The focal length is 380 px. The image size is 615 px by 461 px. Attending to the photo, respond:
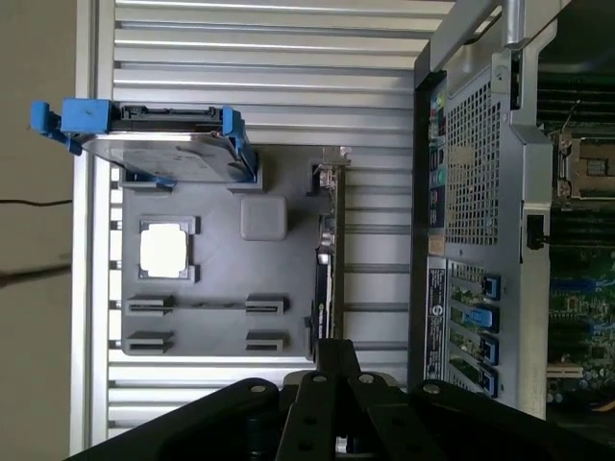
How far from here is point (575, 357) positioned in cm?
36.6

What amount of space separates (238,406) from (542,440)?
71mm

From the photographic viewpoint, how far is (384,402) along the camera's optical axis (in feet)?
0.32

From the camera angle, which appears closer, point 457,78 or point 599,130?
point 457,78

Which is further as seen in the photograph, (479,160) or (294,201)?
(294,201)

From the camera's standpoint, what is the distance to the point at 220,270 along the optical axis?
371 millimetres

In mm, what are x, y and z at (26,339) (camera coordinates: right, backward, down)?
(-874, -1165, 326)

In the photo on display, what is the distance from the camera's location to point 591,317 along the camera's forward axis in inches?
14.48

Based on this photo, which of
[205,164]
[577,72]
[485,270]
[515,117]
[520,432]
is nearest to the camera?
[520,432]

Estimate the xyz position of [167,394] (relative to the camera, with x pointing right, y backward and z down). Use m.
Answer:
(-0.141, -0.378, 0.160)

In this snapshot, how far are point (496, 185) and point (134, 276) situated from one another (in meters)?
0.32

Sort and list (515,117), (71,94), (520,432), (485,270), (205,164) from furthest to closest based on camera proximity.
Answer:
(71,94) > (205,164) > (485,270) > (515,117) > (520,432)

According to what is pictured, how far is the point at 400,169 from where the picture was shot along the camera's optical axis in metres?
0.38

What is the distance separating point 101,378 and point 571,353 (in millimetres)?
464

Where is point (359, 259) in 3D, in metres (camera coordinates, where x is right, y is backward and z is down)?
(0.052, -0.382, 0.025)

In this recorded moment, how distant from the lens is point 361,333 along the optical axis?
15.06 inches

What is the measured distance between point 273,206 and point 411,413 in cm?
16.4

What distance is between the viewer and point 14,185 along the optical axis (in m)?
1.18

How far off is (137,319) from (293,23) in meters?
0.33

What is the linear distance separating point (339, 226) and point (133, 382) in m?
0.26

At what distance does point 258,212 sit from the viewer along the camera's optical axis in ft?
0.77

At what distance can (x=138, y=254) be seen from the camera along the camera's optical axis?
366 mm

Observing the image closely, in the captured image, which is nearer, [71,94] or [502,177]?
[502,177]
